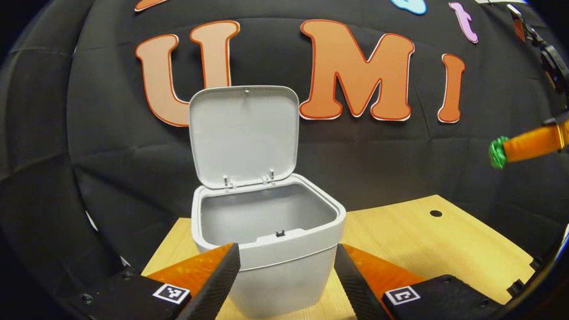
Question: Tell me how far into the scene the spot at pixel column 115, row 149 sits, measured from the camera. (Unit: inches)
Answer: Approximately 19.4 inches

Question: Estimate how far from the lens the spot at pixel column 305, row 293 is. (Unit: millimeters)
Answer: Approximately 303 millimeters

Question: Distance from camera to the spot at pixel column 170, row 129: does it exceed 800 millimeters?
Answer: No

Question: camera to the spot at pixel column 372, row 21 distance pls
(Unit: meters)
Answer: Approximately 0.432 meters

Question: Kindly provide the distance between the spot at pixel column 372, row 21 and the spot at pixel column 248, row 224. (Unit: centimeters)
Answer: Approximately 72.2 centimeters

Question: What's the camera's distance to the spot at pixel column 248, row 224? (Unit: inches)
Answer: Approximately 17.4 inches

